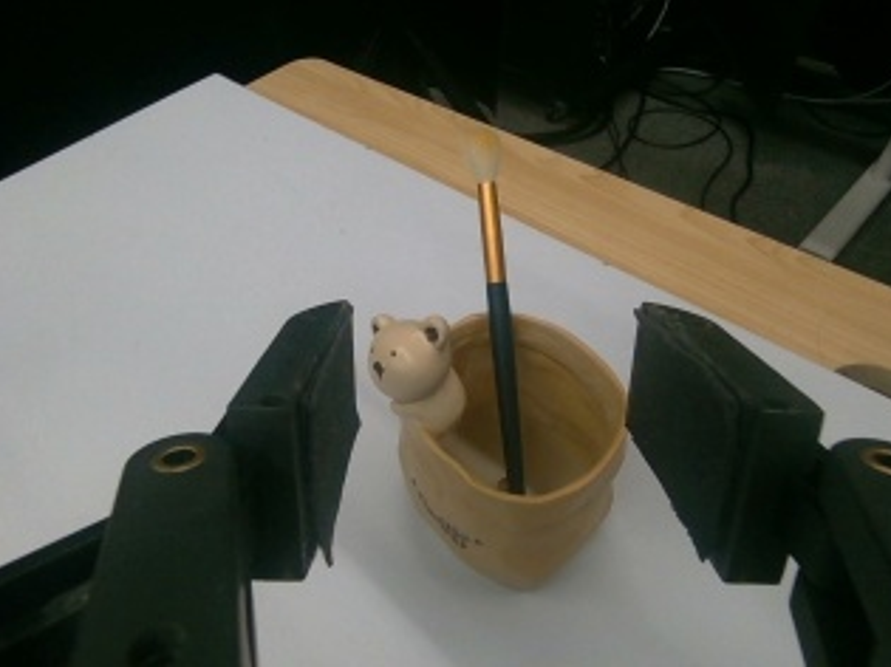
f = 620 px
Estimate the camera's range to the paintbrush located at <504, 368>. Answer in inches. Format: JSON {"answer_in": 8.5}
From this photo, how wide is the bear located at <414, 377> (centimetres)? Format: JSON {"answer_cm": 2.4}
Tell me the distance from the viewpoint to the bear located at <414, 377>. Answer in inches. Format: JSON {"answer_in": 7.5}
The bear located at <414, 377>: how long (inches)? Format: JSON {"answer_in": 1.5}
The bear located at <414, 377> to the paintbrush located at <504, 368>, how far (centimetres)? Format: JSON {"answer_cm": 4.0}
